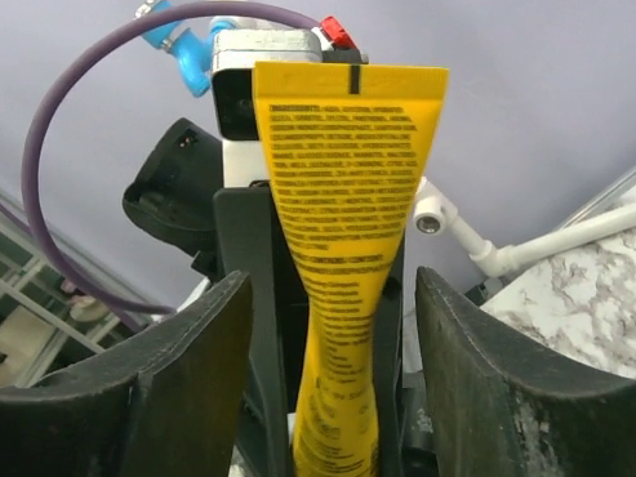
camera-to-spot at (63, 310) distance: 2.491 m.
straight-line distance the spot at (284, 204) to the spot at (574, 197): 0.647 m.
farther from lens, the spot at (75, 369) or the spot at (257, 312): The spot at (257, 312).
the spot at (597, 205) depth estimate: 0.621 m.
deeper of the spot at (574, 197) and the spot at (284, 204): The spot at (574, 197).
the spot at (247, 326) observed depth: 0.146 m.
